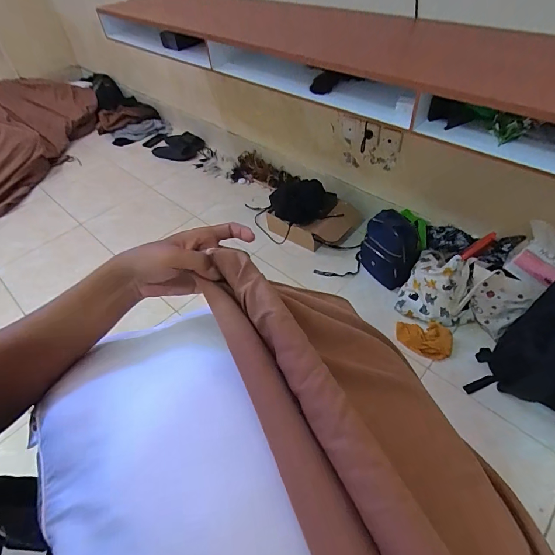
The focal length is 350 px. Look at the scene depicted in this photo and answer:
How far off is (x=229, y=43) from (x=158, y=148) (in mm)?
1060

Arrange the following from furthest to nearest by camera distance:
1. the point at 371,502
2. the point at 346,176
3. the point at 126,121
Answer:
the point at 126,121 → the point at 346,176 → the point at 371,502

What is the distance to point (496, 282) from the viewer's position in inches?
39.20

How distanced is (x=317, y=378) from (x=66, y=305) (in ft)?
0.90

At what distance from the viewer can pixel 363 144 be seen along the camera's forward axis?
1.28m

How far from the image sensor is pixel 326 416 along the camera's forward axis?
24.9 centimetres

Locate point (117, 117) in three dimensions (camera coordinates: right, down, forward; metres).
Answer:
(-0.954, -0.954, 2.072)

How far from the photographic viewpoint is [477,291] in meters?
1.03

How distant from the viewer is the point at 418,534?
197 mm

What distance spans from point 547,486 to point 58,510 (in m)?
1.05

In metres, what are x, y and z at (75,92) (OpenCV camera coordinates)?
(-1.284, -1.173, 2.201)

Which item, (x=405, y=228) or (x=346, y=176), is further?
(x=346, y=176)

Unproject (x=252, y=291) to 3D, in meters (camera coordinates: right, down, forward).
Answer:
(-0.024, 0.014, 0.330)

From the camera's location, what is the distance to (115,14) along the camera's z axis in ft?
4.00

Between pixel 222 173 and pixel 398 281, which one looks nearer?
pixel 398 281

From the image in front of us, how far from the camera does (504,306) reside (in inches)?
39.71

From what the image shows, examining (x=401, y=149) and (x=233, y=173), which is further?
(x=233, y=173)

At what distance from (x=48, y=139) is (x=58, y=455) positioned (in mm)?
2251

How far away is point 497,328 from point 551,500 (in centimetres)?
43.5

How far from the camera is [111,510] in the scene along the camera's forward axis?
0.25 metres

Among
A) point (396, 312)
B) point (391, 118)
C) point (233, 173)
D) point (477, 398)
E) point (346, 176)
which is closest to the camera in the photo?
point (391, 118)

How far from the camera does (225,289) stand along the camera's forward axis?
1.137 feet

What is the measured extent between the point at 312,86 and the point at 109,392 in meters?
0.86
